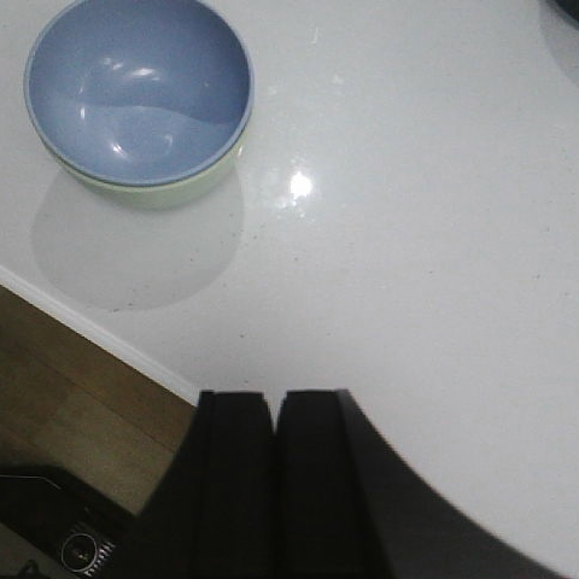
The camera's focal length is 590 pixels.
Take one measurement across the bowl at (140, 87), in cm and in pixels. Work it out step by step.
True size ≈ 13.2 cm
Edges: (25, 100), (251, 100)
Size in the image = 251 - 25 = 226 px
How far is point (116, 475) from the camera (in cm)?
110.5
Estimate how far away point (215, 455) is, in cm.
9.3
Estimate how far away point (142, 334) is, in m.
0.37
